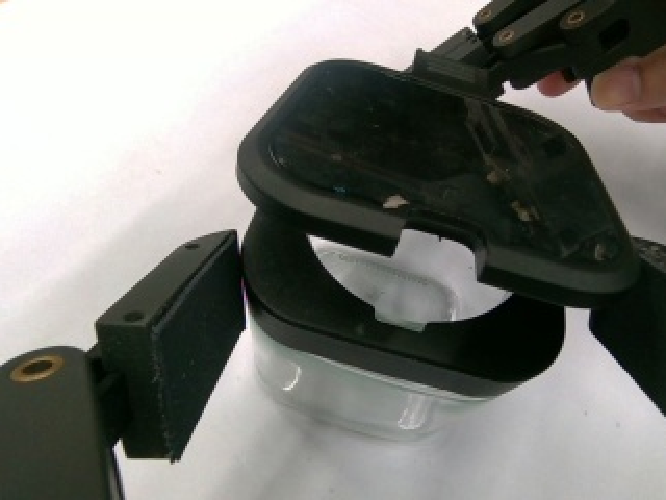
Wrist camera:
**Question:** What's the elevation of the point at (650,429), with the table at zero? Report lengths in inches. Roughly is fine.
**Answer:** It's 0 inches up.

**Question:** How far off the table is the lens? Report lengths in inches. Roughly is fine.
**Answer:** It's 7 inches up.

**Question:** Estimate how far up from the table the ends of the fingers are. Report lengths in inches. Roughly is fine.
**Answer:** The tips are 3 inches up.

